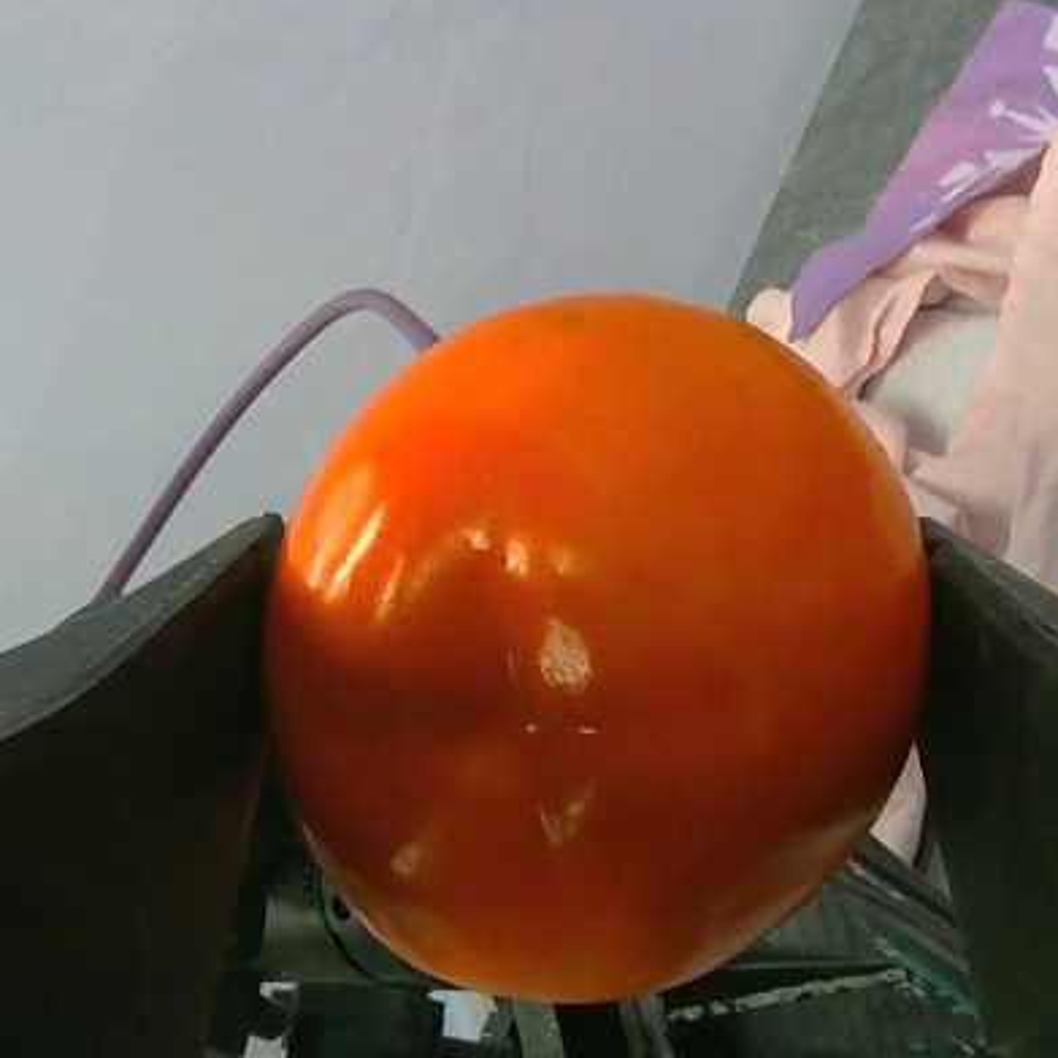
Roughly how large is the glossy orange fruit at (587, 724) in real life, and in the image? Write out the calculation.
Real span ≈ 7.6 cm
Edge pixels: (560, 1002), (630, 300)
Span in the image = √((630 − 560)² + (1002 − 300)²) = 705 px
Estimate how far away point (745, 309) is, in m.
0.673
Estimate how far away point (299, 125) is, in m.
0.687
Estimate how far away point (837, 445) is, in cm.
11.5
